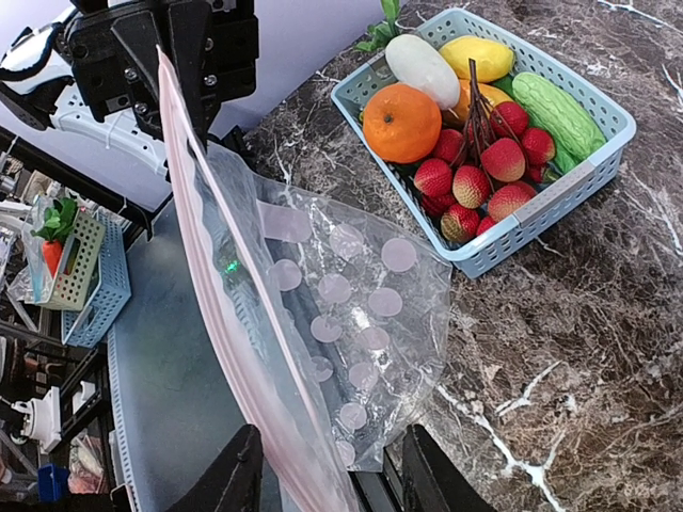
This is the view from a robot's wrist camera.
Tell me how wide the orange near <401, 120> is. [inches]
2.7 inches.
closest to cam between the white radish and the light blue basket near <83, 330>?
The white radish.
